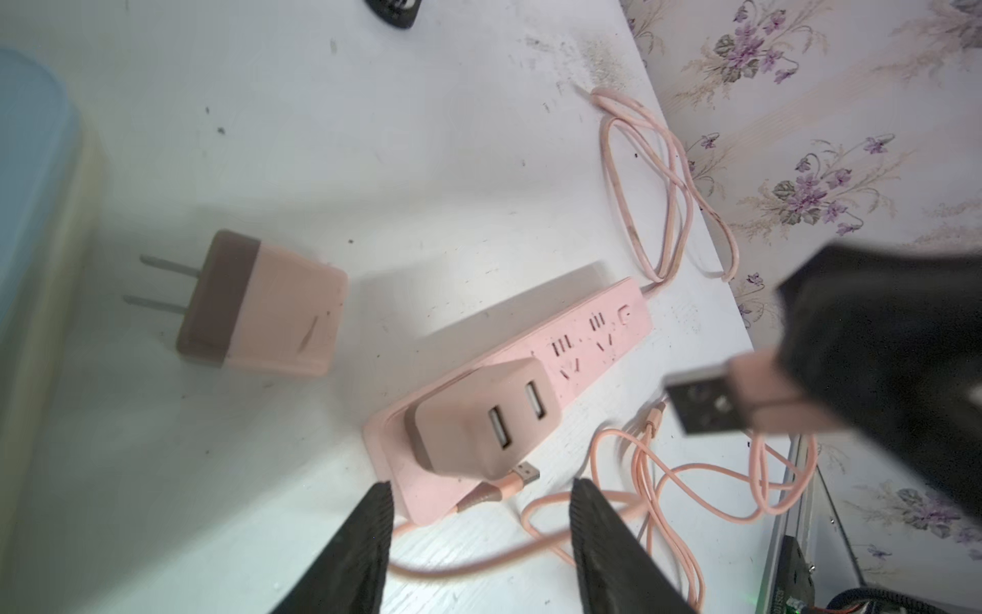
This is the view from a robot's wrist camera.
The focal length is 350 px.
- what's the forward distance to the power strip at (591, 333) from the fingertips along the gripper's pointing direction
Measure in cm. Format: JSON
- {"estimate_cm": 12.9}
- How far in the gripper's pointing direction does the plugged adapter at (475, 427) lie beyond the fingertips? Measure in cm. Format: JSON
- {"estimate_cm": 1.5}
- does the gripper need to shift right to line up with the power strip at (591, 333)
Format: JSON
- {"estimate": true}
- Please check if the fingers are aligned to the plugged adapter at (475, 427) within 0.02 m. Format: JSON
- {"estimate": true}
